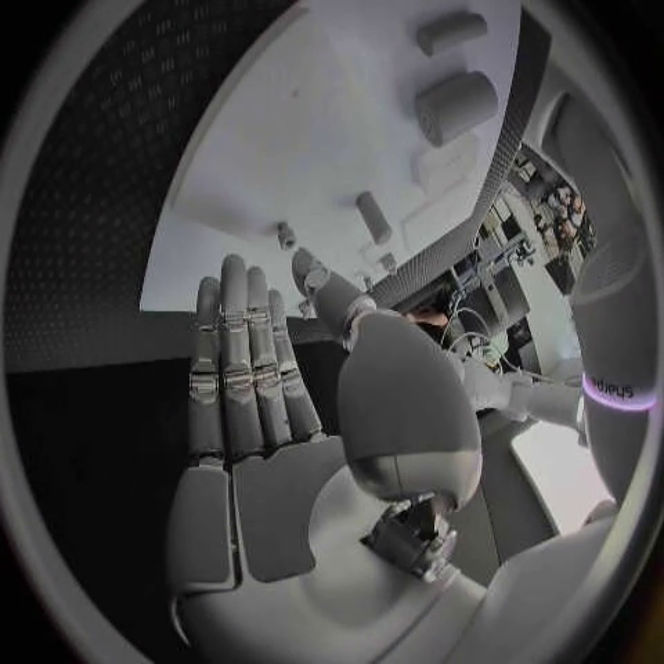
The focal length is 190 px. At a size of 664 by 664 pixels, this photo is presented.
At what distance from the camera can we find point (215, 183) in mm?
86

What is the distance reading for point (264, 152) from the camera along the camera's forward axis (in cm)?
8.7

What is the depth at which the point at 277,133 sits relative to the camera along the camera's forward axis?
8.1 cm

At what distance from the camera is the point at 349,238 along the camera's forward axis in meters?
0.209

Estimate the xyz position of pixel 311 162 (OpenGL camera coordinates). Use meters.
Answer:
(-0.010, 0.093, -0.108)

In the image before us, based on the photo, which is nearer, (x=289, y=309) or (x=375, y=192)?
(x=375, y=192)

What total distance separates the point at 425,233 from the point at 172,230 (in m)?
0.341

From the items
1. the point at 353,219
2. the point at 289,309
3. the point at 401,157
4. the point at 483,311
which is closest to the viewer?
the point at 401,157

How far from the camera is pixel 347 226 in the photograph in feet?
0.615

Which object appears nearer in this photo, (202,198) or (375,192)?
(202,198)

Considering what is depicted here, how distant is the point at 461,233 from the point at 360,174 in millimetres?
394

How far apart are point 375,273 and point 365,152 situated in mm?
230

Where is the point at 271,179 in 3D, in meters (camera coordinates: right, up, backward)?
(-0.037, 0.081, -0.105)

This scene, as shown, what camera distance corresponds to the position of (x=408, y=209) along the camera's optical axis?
0.202 m

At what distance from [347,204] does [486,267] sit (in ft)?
4.441

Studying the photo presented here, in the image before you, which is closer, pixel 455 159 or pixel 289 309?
pixel 455 159

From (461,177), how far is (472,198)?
0.326ft

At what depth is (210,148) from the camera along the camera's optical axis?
6.8 cm

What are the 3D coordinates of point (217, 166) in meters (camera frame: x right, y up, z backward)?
(-0.062, 0.074, -0.079)

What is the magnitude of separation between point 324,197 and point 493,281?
4.692ft

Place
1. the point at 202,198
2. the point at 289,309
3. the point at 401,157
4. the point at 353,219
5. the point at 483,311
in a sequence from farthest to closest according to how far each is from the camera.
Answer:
the point at 483,311 > the point at 289,309 > the point at 353,219 > the point at 401,157 > the point at 202,198

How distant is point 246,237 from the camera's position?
0.136 m

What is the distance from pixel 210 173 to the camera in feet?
0.260
